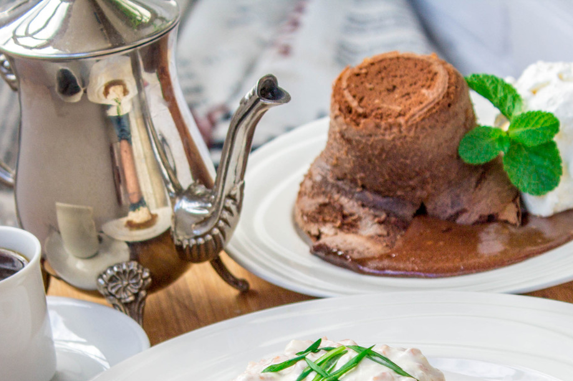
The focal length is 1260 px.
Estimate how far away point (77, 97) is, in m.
0.504
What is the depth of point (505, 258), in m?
0.562
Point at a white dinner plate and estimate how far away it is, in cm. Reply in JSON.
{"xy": [565, 262], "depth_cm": 54.1}
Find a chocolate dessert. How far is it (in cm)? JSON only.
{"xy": [412, 178], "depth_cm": 60.7}
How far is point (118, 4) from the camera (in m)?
0.506
